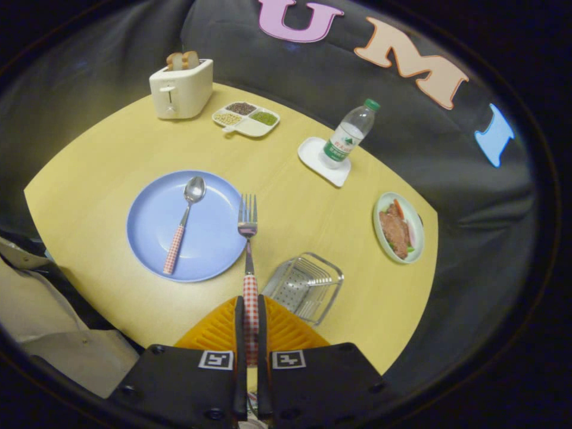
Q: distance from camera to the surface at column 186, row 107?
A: Estimated at 37 centimeters.
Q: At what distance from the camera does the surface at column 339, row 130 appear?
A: The camera is 38 centimeters from the surface at column 339, row 130.
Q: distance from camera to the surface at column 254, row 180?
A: About 39 centimeters from the camera.
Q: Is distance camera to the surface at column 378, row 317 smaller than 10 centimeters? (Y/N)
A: N
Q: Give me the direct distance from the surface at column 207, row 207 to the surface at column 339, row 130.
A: Estimated: 33 centimeters.
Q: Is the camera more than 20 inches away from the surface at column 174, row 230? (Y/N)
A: N
